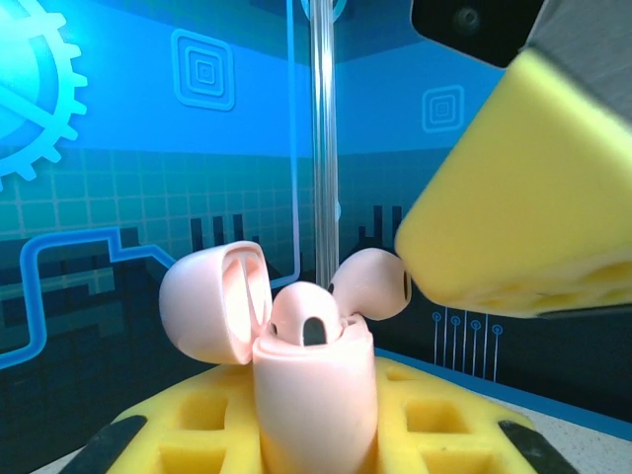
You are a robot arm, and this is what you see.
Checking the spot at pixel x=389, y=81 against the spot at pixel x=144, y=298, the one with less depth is the spot at pixel x=144, y=298.
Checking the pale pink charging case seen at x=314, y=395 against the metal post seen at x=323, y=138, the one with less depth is the pale pink charging case.
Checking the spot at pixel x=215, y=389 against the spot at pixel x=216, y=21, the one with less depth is the spot at pixel x=215, y=389.
